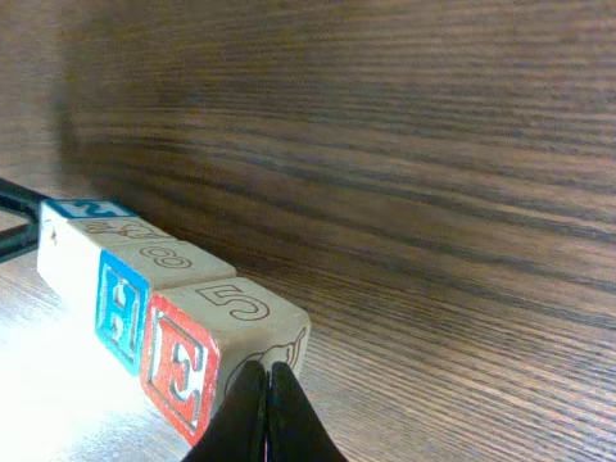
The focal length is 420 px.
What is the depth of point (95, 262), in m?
0.134
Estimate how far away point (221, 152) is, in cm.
15.6
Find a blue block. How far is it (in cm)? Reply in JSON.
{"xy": [75, 209], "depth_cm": 16.7}
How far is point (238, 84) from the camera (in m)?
0.148
